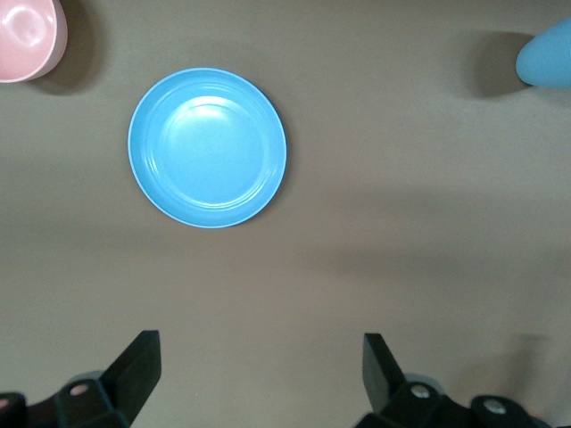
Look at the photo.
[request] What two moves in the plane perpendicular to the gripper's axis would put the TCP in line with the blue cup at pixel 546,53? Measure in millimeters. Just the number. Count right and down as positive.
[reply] (293, -209)
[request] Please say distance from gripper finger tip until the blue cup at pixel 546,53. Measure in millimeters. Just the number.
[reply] 428
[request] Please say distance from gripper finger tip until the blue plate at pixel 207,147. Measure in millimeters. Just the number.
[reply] 333
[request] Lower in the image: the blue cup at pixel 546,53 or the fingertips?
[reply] the fingertips
